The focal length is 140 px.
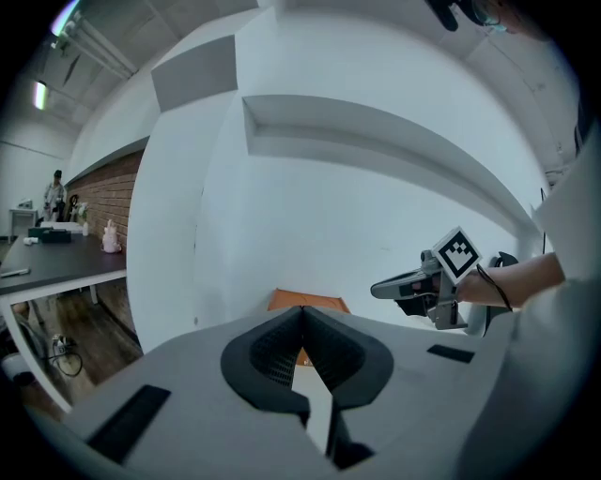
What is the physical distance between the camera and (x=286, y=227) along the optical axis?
51.8cm

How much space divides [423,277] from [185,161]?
0.631 metres

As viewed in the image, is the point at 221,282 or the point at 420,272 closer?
the point at 420,272

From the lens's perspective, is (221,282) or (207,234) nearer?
(207,234)

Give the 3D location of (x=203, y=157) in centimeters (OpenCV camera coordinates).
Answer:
(-27.6, -23.4, 32.1)

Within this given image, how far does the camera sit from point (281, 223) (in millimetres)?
518

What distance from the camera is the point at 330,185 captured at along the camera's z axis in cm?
50.8

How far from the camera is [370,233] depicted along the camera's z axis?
0.507 m

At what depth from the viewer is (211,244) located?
39.8 cm

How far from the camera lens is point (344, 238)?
0.511 m

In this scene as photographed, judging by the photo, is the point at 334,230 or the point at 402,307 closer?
the point at 402,307

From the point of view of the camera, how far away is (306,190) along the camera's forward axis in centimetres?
51.2

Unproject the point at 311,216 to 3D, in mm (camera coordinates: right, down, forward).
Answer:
(38, -86, 513)

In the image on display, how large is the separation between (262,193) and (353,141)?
43.2 centimetres

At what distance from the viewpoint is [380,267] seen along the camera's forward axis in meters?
0.509

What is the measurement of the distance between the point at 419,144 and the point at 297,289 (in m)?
0.781

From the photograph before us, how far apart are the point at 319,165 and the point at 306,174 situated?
0.212 feet

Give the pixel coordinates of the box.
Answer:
[307, 303]
